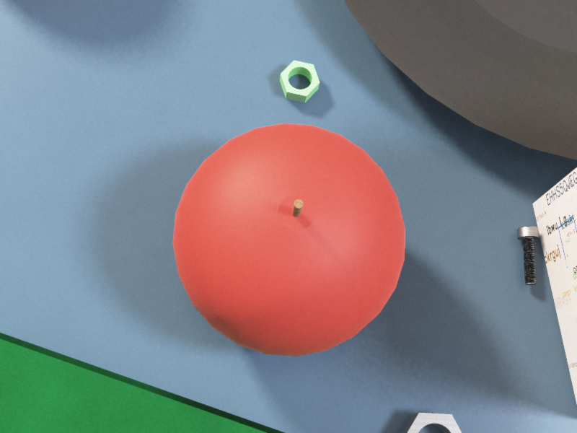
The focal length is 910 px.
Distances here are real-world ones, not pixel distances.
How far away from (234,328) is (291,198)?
0.044 metres

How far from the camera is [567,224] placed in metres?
0.307

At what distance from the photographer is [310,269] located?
260mm

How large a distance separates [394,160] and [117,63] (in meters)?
0.110

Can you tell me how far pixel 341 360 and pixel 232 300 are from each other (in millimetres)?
69

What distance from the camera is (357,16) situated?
32.9cm

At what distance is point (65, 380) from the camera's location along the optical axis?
30.1cm

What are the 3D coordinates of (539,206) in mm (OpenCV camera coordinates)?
(91, -4, 330)

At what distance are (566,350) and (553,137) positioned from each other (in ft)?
0.247

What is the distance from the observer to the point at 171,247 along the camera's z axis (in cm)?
32.6

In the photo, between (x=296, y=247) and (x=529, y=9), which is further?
(x=529, y=9)

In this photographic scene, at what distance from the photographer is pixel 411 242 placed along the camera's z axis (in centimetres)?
33.1

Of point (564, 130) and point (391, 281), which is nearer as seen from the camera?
point (391, 281)

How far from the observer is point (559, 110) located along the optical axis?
1.088 ft

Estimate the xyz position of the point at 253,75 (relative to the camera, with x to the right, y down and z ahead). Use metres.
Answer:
(-0.013, -0.053, 0.344)

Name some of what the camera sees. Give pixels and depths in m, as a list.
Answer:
- nut (303,71): 0.342 m

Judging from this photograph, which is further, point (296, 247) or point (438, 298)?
point (438, 298)

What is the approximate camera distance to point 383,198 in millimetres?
275
